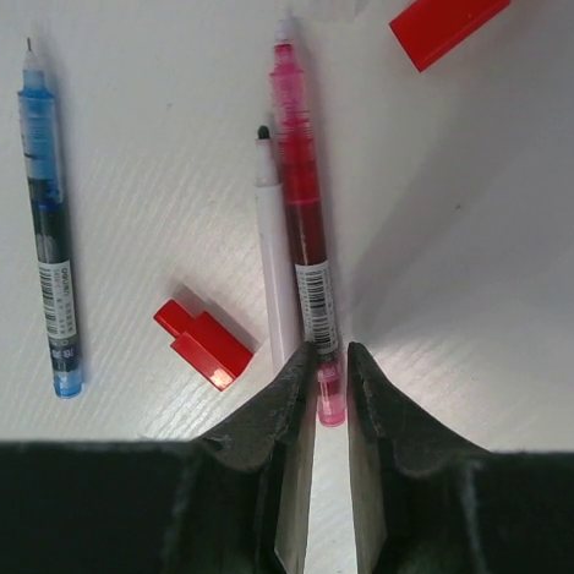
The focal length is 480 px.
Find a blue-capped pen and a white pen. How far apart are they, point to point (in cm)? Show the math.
Blue-capped pen: at (37, 103), depth ≈ 13.6 cm
White pen: at (272, 217), depth ≈ 13.5 cm
Gap in the image plane ≈ 7.6 cm
Depth gap = 13.6 − 13.5 = 0.1 cm
Distance = √(gap in the image plane² + depth gap²) = √(7.6² + 0.1²) = 7.6 cm
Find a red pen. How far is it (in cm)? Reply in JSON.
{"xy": [296, 137], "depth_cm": 12.5}
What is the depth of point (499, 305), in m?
0.14
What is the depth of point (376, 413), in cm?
9.0
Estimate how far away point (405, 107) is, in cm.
12.2
